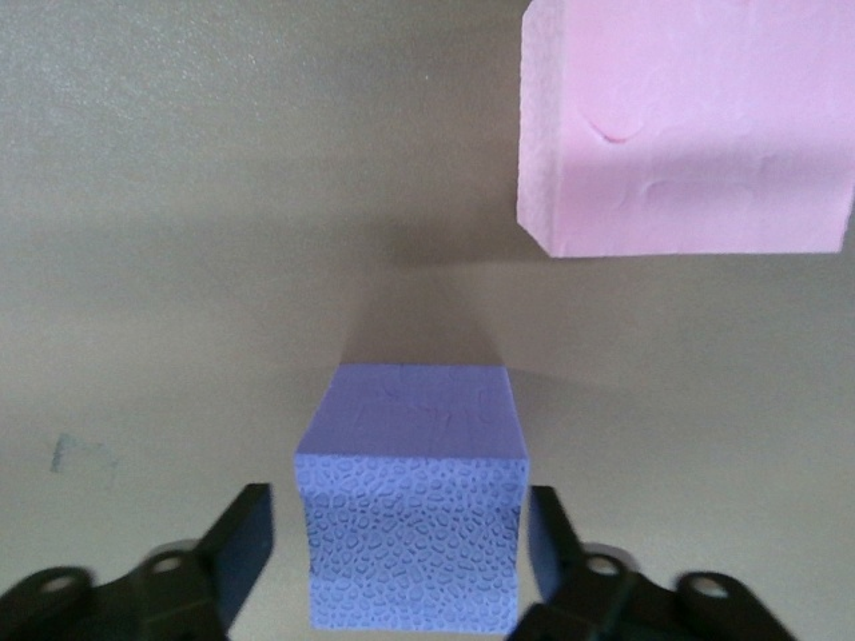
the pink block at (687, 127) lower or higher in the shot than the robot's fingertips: Higher.
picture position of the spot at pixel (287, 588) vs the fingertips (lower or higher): Lower.
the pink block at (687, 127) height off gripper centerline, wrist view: Up 10.6cm.
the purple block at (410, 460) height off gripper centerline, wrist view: Up 3.1cm.
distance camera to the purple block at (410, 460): 13.2cm.
